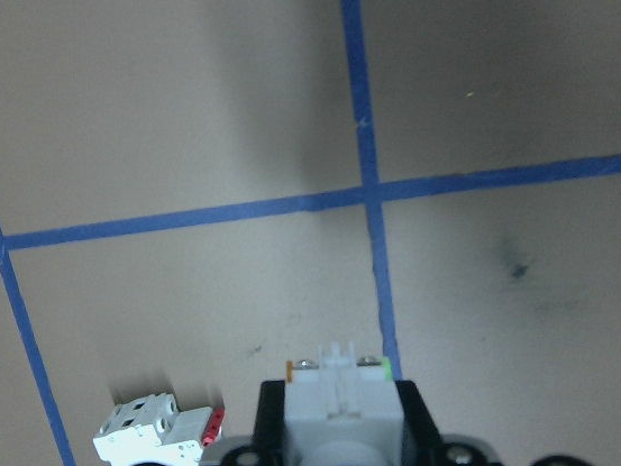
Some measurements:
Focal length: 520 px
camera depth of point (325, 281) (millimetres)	316
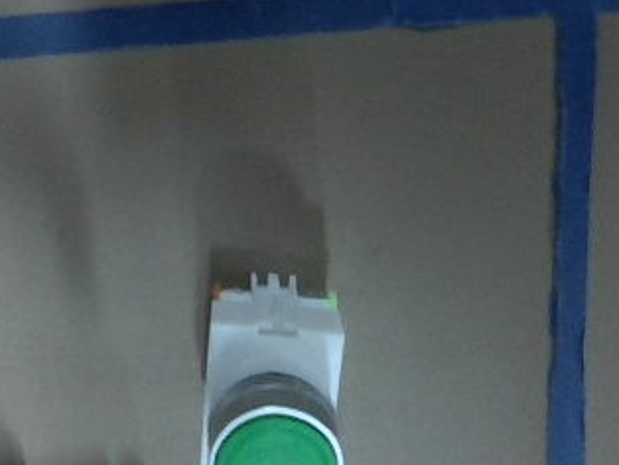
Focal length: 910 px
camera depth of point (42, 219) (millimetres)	220
